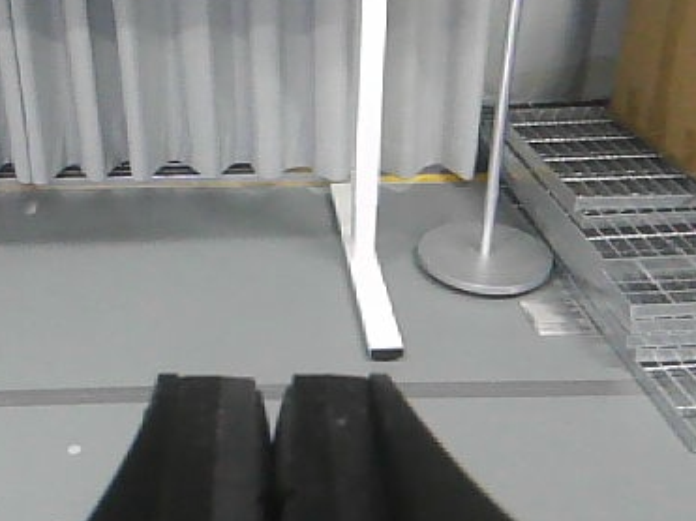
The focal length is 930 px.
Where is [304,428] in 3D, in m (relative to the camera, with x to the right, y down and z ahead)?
(-0.005, 0.020, 0.115)

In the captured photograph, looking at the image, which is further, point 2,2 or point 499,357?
point 2,2

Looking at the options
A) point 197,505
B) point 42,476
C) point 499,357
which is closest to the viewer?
point 197,505

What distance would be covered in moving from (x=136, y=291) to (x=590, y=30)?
1.366 m

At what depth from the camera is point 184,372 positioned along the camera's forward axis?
1559 millimetres

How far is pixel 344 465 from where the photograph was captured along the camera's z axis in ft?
0.355

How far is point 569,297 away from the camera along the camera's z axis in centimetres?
189.2

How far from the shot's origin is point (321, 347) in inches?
67.55

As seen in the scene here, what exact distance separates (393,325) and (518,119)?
0.743m

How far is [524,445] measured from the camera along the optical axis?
4.991 feet

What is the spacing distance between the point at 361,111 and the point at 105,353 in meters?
0.656

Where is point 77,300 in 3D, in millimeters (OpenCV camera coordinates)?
(-532, 80, 1808)

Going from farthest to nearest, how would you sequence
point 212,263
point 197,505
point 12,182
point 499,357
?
point 12,182 > point 212,263 > point 499,357 > point 197,505

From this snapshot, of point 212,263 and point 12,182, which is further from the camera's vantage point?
point 12,182

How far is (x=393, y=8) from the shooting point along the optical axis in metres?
2.116

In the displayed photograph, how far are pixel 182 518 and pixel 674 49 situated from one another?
6.516 ft

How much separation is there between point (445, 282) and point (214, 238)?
52.1 centimetres

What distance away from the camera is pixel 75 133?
220.1 cm

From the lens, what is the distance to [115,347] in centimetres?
168.3

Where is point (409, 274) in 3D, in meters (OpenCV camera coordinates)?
(0.128, 0.029, 1.956)

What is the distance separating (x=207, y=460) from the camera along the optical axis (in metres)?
0.106

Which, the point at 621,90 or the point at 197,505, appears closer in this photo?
the point at 197,505

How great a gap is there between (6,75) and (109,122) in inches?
10.40
